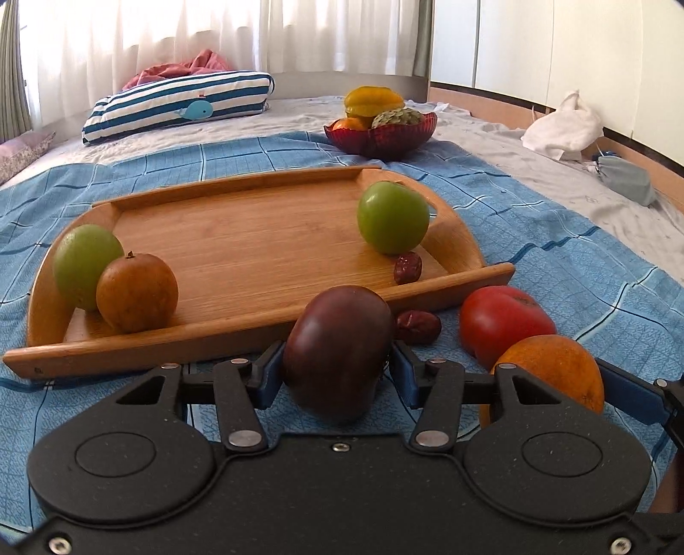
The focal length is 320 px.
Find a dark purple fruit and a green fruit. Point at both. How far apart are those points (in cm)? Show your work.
Dark purple fruit: pixel (338, 346), depth ≈ 11.4 cm
Green fruit: pixel (393, 214), depth ≈ 23.4 cm
Gap across the image ≈ 7.9 cm
Depth gap = 23.4 - 11.4 = 12.0 cm
Distance = √(gap across the image² + depth gap²) = √(7.9² + 12.0²) = 14.4 cm
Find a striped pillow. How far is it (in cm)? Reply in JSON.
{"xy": [176, 100], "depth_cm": 85.4}
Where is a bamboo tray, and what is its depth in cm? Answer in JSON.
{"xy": [250, 247], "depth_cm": 26.3}
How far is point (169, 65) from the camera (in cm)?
103.2
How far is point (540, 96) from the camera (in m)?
0.904
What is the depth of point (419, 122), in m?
0.510
